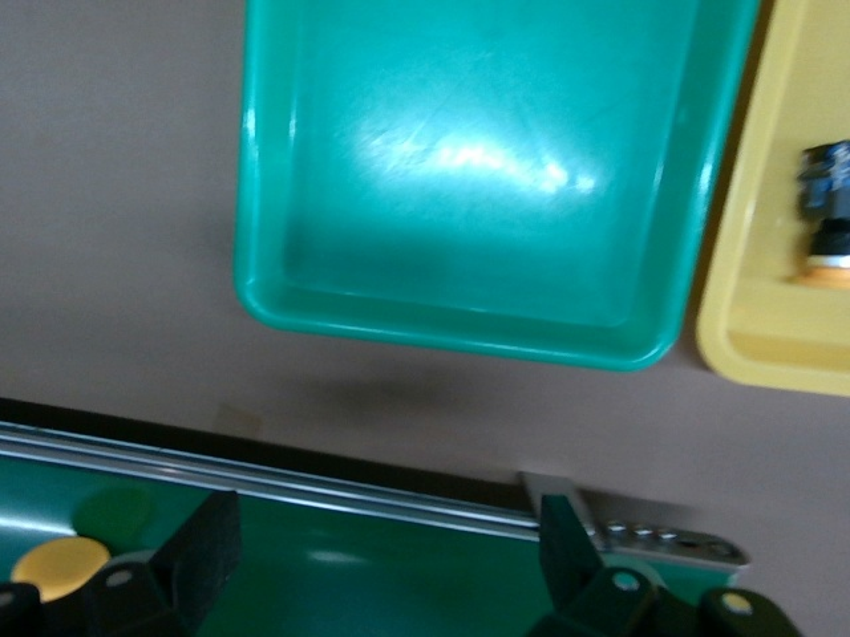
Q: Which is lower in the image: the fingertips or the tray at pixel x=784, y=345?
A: the fingertips
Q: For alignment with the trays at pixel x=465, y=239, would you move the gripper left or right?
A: right
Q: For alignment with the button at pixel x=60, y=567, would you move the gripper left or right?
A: left
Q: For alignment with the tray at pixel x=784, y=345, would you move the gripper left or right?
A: right
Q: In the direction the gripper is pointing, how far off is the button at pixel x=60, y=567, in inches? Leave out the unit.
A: 3.6
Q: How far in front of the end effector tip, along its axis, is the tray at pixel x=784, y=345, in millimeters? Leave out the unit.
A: 154
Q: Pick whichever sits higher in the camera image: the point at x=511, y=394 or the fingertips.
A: the point at x=511, y=394
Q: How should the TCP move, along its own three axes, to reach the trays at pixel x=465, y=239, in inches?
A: right 1.3, up 3.6 and forward 5.9
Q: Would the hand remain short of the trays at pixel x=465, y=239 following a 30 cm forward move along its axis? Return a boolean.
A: false
